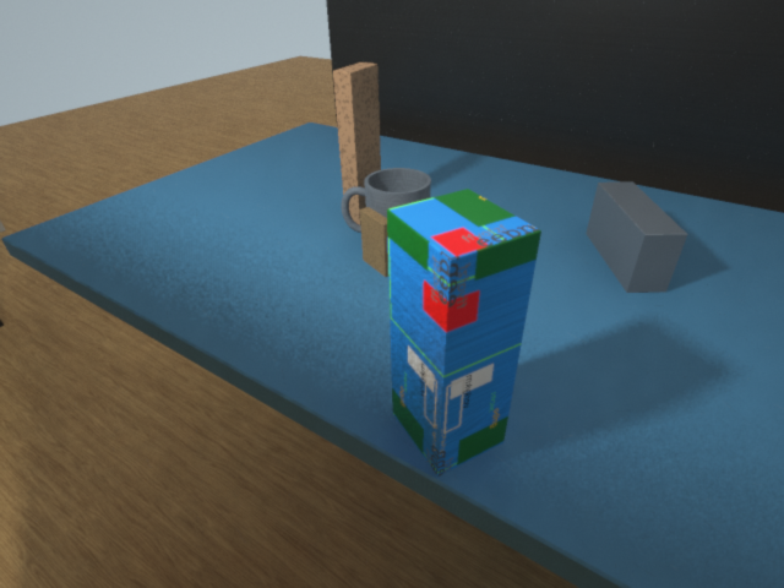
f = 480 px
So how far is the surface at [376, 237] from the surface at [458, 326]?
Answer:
roughly 0.294 m
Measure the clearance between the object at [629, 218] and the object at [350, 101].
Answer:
roughly 0.286 m
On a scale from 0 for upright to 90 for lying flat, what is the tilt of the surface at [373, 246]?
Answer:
roughly 0°
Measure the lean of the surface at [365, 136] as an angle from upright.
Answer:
roughly 0°
